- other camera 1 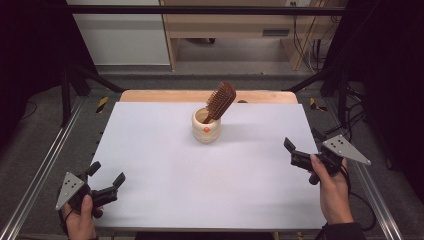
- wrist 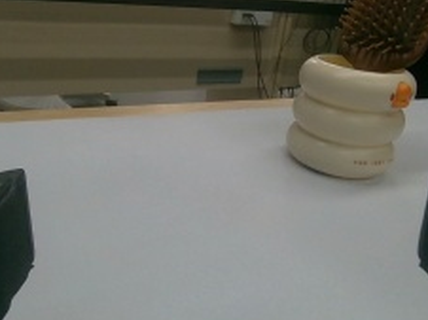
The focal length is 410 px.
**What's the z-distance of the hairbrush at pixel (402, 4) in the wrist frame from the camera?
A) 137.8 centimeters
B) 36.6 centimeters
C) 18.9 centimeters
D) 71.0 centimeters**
B

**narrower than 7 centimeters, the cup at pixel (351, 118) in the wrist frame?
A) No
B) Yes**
A

